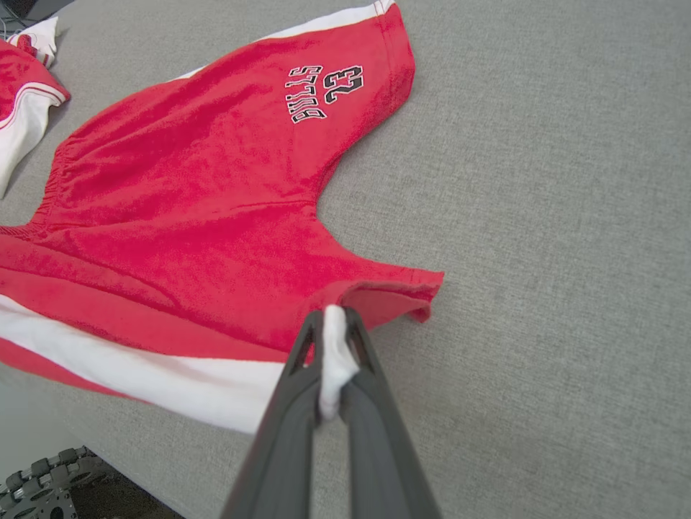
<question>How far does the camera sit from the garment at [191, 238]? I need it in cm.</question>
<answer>Somewhere near 24.3 cm.</answer>
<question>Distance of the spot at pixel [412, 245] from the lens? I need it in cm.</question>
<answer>About 21.8 cm.</answer>
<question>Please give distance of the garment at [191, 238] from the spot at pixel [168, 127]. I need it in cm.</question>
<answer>It's about 10.6 cm.</answer>
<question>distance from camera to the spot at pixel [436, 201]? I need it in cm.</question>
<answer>I'd estimate 22.6 cm.</answer>
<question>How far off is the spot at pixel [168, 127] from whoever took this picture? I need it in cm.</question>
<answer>Approximately 28.4 cm.</answer>
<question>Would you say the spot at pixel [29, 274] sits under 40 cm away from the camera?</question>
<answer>Yes.</answer>
